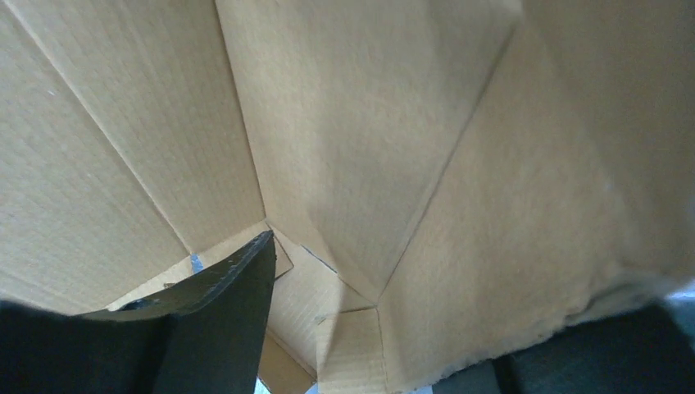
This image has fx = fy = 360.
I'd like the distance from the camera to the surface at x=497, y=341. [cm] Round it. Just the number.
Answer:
7
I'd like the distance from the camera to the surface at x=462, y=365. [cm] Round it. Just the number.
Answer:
8
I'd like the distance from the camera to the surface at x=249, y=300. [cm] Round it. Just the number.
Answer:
11
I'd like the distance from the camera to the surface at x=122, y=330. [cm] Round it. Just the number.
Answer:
5
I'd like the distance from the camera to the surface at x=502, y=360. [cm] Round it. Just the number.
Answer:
6
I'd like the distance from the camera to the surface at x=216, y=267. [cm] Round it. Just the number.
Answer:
10
